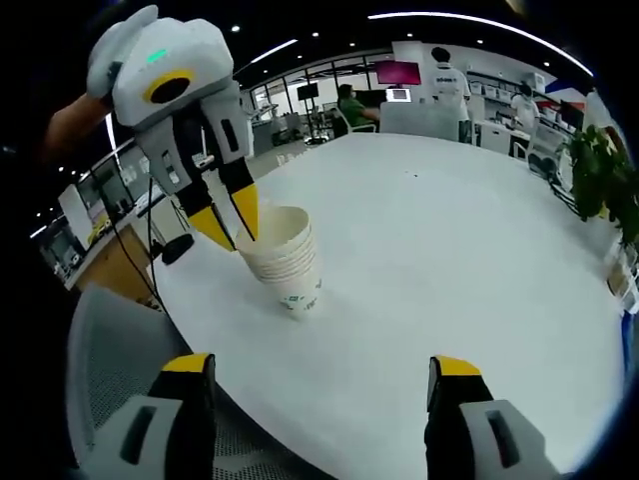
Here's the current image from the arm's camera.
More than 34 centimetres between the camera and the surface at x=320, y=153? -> Yes.
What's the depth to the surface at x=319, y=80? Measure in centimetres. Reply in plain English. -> The surface at x=319, y=80 is at a depth of 410.2 centimetres.
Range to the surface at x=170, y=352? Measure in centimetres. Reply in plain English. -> Looking through the camera, the surface at x=170, y=352 is about 21.9 centimetres away.
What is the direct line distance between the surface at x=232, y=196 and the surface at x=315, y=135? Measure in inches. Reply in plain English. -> Measured point to point, the surface at x=232, y=196 and the surface at x=315, y=135 are 198.2 inches apart.
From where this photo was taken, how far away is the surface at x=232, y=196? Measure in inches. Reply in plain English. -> The distance from the camera to the surface at x=232, y=196 is 5.7 inches.
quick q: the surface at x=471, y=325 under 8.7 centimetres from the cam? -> No.
